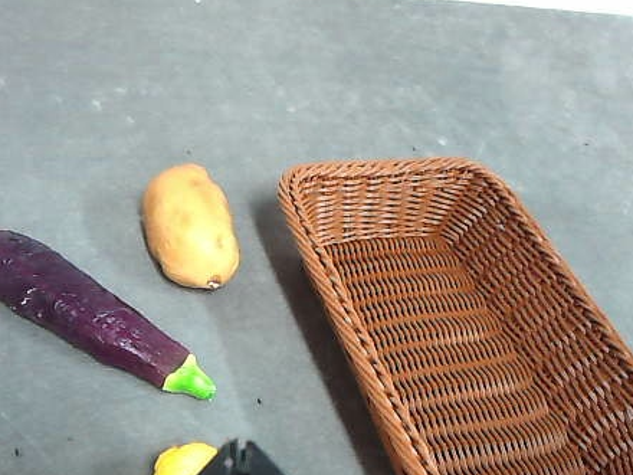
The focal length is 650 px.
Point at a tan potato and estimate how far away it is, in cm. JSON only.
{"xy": [192, 242], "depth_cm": 42.5}
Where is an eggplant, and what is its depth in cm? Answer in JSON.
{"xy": [22, 271], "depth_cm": 39.0}
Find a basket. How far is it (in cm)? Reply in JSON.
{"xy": [537, 448], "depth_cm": 43.0}
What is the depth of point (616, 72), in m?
0.838
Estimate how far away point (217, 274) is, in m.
0.435
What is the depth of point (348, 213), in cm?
50.2
